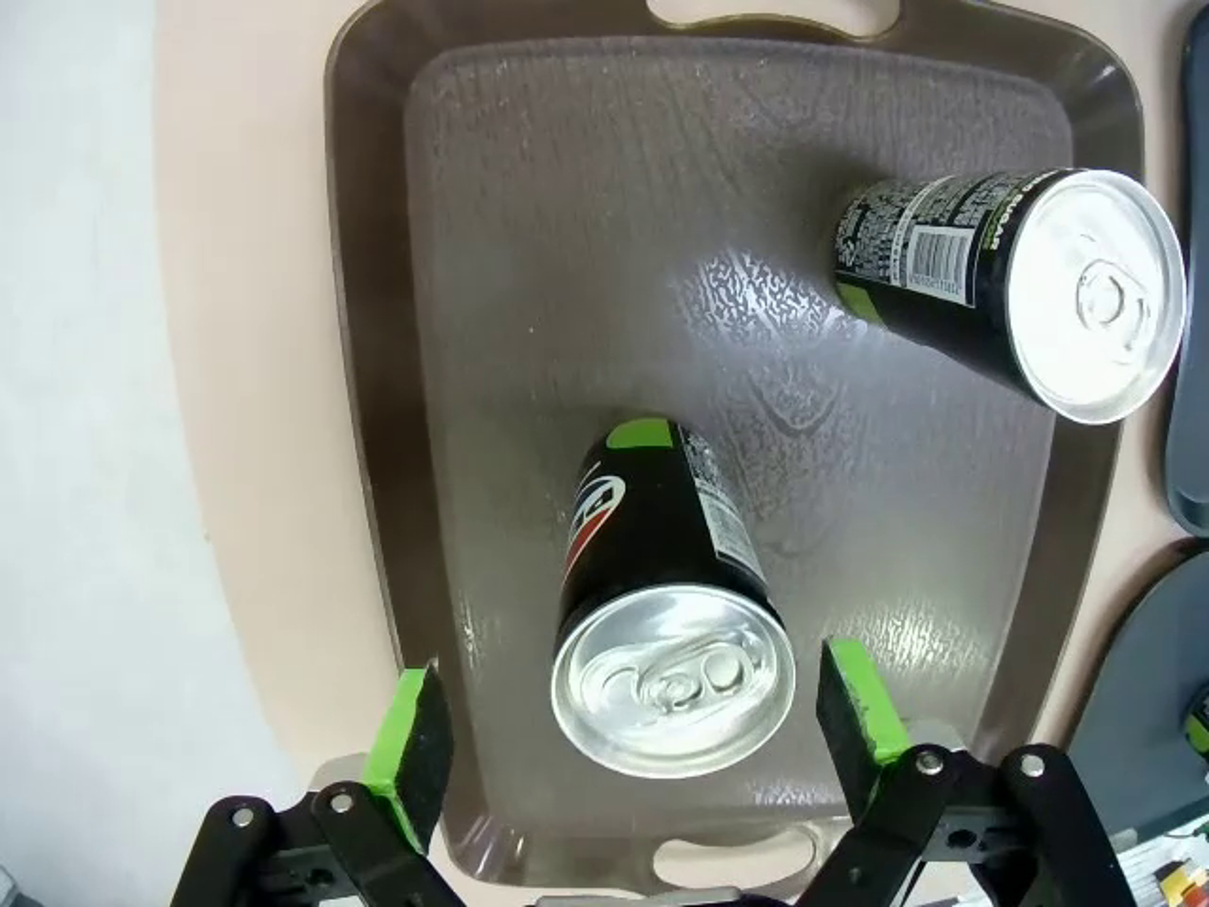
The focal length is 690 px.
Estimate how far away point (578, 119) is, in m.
0.204
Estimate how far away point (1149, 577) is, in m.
0.267
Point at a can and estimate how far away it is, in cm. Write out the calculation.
Pixel: (673, 660)
Edge pixels: (564, 587), (776, 612)
Size in the image = √((776 - 564)² + (612 - 587)²) = 213 px
Physical size ≈ 4.6 cm
Depth = focal length · physical size / size in the image = 690 · 4.6 / 213 = 14.9 cm
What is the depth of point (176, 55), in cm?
19.2
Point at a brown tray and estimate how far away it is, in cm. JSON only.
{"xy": [594, 246], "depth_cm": 21.9}
